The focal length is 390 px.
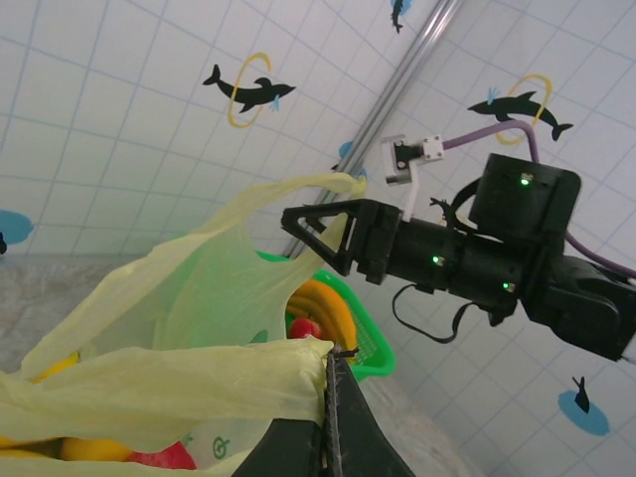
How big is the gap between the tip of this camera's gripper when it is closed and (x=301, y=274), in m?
0.230

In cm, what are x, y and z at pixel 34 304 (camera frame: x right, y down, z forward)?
(-35.7, 8.1, 48.6)

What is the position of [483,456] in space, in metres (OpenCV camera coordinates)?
(0.326, 0.422, 0.753)

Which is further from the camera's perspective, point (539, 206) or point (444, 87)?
point (444, 87)

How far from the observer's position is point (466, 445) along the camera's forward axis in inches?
30.38

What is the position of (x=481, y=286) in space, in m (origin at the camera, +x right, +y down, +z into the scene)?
(0.134, 0.038, 0.316)

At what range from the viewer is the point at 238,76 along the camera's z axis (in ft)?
2.027

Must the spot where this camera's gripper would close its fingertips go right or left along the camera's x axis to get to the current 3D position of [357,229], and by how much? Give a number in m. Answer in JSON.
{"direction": "right", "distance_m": 0.031}

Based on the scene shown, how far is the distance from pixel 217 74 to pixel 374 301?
58.0 cm

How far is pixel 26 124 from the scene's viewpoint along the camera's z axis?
469mm

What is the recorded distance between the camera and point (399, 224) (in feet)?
1.095

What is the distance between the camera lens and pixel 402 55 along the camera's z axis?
841 millimetres

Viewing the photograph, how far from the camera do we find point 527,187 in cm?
28.9

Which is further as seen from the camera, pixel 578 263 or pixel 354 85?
pixel 354 85

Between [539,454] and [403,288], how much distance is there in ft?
1.263

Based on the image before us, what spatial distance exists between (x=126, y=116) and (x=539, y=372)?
809 mm

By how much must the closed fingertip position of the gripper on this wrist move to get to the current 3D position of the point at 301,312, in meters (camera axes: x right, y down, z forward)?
(-0.030, 0.103, 0.640)

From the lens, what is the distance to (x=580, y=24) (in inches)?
26.91

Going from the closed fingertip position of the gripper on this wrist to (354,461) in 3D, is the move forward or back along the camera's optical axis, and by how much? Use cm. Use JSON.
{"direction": "back", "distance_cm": 4.2}

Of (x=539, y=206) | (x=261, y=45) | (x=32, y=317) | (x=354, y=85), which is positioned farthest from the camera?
(x=354, y=85)

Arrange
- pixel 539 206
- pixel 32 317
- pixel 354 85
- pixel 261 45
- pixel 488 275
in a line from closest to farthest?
pixel 539 206, pixel 488 275, pixel 32 317, pixel 261 45, pixel 354 85

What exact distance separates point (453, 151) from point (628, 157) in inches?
11.50

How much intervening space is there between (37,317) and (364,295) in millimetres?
639

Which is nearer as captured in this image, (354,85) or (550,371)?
(550,371)

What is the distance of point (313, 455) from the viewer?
58mm

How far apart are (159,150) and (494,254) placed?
1.680 ft

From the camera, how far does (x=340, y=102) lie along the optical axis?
2.652ft
